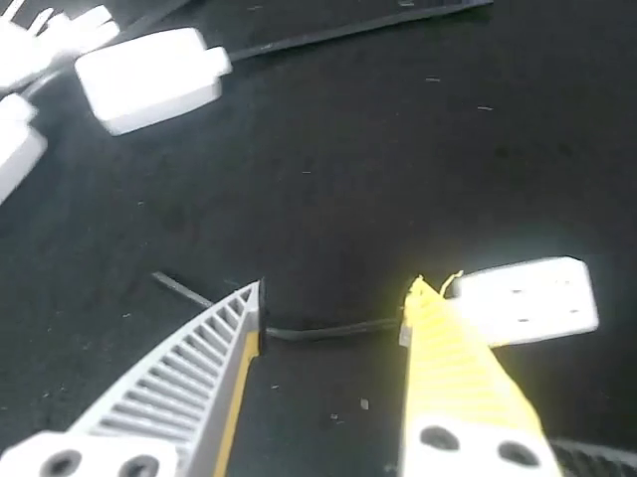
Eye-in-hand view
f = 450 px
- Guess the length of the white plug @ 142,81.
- About 6.2 cm.
